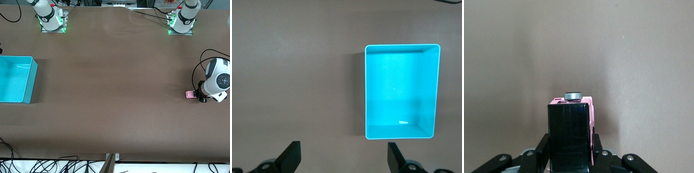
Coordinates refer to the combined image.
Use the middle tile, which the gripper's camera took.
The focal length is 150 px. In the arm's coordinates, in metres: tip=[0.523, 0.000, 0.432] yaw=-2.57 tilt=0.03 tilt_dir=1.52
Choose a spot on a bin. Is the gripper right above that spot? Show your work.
Bin: pixel (402, 131)
Going straight down, the gripper lands at: (353, 90)
Offset right in the image ~ 0.183 m
Offset up in the image ~ -0.148 m
Image right, in the arm's axes = (cos(yaw), sin(yaw)) = (cos(-2.57), sin(-2.57)) = (-0.841, -0.541)
Image up, in the arm's axes = (-sin(yaw), cos(yaw)) = (0.541, -0.841)
Move = offset right * image right + offset up * image up = 0.183 * (-0.841, -0.541) + (-0.148) * (0.541, -0.841) = (-0.234, 0.025) m
Target = tip + move = (0.523, 0.000) + (-0.234, 0.025) = (0.289, 0.025) m
Length of the move = sqrt((-0.234)**2 + 0.025**2) = 0.235 m
Lined up (within 0.02 m)? 0.235 >= 0.02, so no
